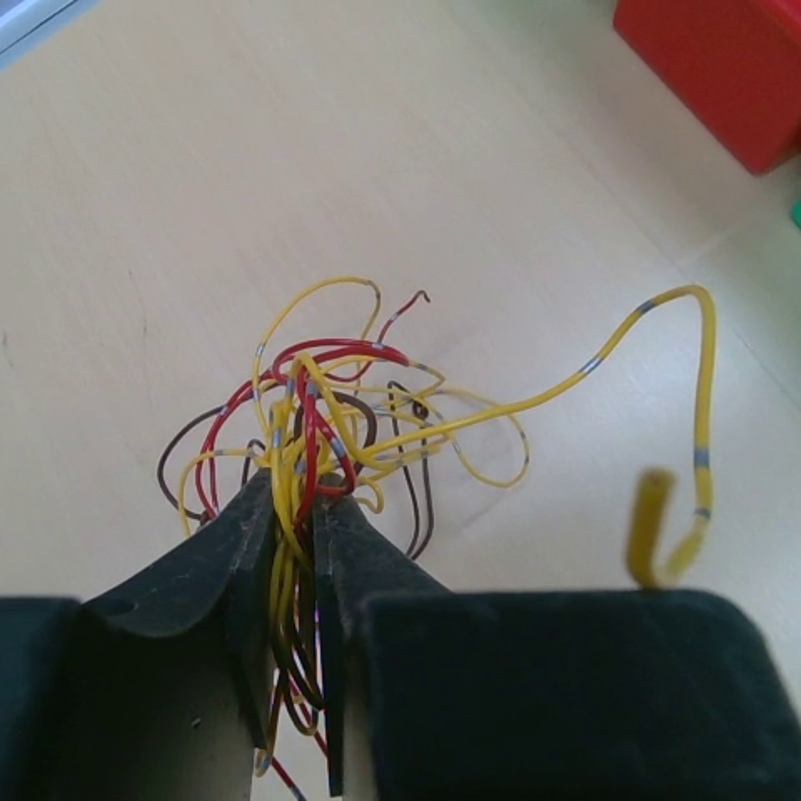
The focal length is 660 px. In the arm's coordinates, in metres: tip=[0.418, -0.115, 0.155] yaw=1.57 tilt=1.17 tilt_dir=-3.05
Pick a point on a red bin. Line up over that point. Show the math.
Red bin: at (763, 67)
Spot straight below the gripper: (386, 532)
Gap right in the picture ≈ 0.154 m
Gap up in the picture ≈ 0.159 m
Picture right, in the arm's axes = (cos(yaw), sin(yaw)) = (cos(1.57), sin(1.57)) = (0.001, 1.000)
Picture up, in the arm's axes = (-sin(yaw), cos(yaw)) = (-1.000, 0.001)
Move = gap right × picture right + gap up × picture up = 0.154 × (0.001, 1.000) + 0.159 × (-1.000, 0.001) = (-0.159, 0.154) m
Target = tip + move = (0.418, -0.115) + (-0.159, 0.154) = (0.259, 0.039) m
Length of the move = √((-0.159)² + 0.154²) = 0.221 m
Lined up before moving (within 0.02 m)? 0.221 ≥ 0.02, so no
